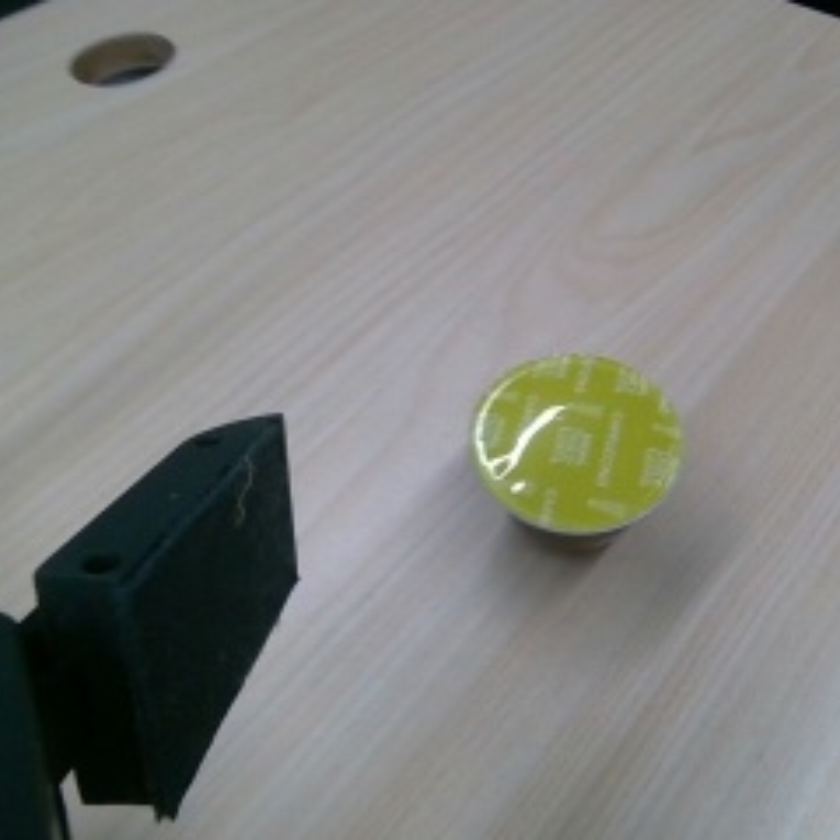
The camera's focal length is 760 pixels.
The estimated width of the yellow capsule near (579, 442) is 5.2 cm.
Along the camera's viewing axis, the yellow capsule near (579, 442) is 19.0 cm out.
